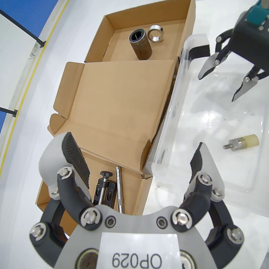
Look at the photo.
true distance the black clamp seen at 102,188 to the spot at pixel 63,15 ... 3.429m
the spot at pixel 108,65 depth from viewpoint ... 0.369m
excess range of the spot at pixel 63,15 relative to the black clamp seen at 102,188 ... 1.933m
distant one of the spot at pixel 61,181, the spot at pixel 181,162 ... the spot at pixel 181,162
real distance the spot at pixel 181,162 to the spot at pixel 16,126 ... 2.817m
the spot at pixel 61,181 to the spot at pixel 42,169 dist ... 0.022m
